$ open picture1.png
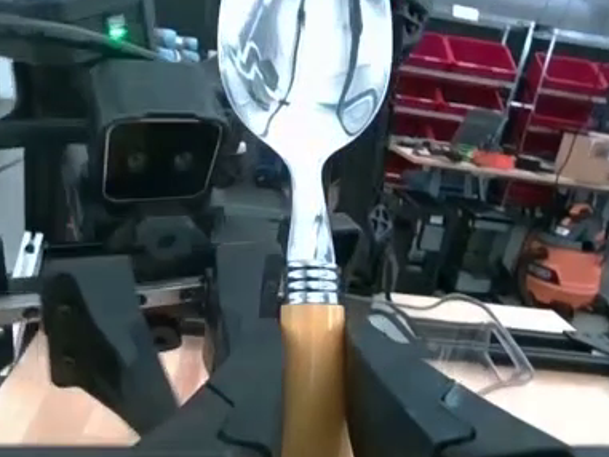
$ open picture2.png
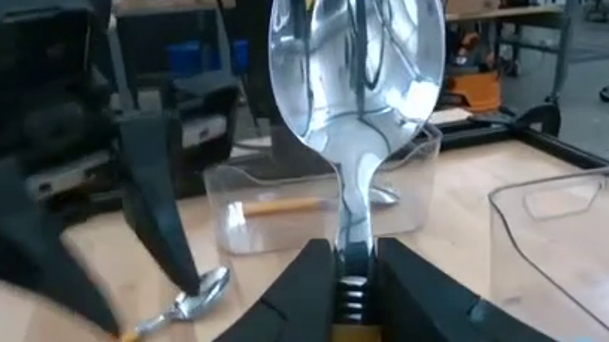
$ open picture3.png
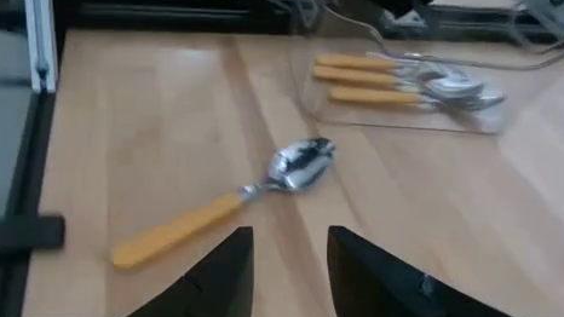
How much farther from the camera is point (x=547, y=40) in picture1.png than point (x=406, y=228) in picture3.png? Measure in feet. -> 12.8 ft
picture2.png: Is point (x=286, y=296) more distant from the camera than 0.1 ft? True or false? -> true
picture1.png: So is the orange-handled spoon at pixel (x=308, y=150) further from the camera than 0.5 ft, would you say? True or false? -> false
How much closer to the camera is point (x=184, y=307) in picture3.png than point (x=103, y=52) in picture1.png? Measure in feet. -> 0.4 ft
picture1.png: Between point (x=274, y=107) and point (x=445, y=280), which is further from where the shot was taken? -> point (x=445, y=280)
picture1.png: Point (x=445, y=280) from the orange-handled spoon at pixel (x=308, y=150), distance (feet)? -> about 9.6 ft
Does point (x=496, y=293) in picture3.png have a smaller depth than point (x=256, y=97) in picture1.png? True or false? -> false
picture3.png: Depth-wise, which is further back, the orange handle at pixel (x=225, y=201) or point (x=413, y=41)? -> point (x=413, y=41)
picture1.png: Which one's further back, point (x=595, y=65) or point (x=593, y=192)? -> point (x=595, y=65)
